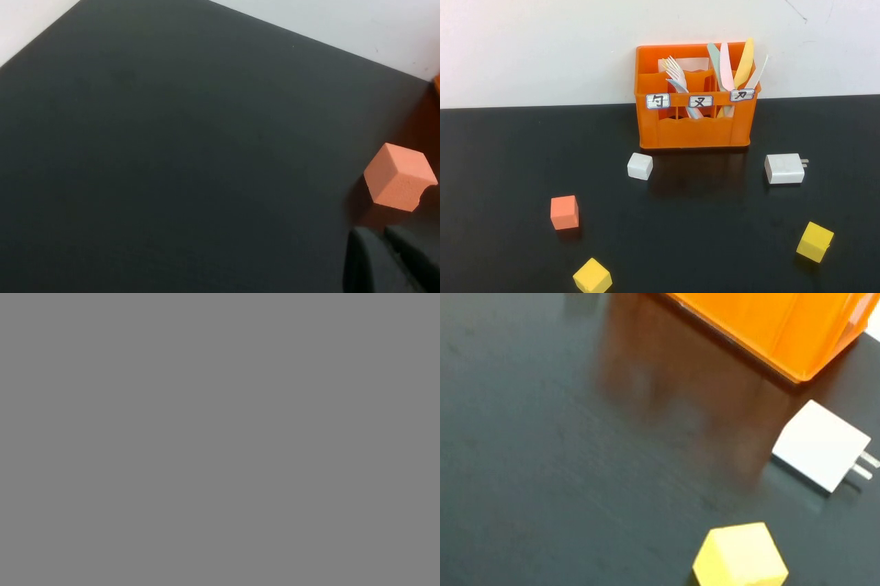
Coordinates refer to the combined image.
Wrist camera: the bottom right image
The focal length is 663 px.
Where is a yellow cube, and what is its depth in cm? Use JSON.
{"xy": [740, 569], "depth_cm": 35.5}
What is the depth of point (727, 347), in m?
0.533
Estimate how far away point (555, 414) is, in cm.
42.4
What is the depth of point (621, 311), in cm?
51.6
